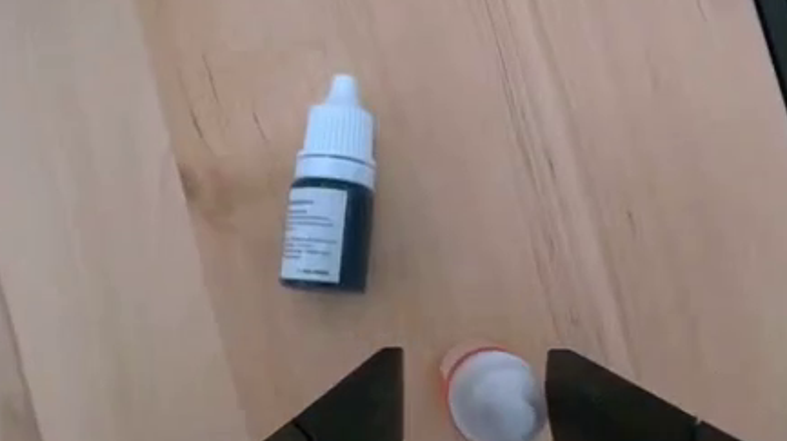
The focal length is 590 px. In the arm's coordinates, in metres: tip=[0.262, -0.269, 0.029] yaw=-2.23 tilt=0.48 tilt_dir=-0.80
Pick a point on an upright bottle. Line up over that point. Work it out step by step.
Upright bottle: pixel (488, 396)
Spot straight below the gripper: (479, 380)
Offset right in the picture ≈ 0.000 m
Offset up in the picture ≈ -0.002 m
Picture right, in the arm's axes = (cos(yaw), sin(yaw)) = (cos(-2.23), sin(-2.23)) = (-0.612, -0.790)
Picture up, in the arm's axes = (-sin(yaw), cos(yaw)) = (0.790, -0.612)
Move = offset right × picture right + offset up × picture up = 0.000 × (-0.612, -0.790) + (-0.002) × (0.790, -0.612) = (-0.002, 0.001) m
Target = tip + move = (0.262, -0.269) + (-0.002, 0.001) = (0.260, -0.268) m
Length of the move = √((-0.002)² + 0.001²) = 0.002 m
Already lined up (within 0.02 m)? 0.002 < 0.02, so yes
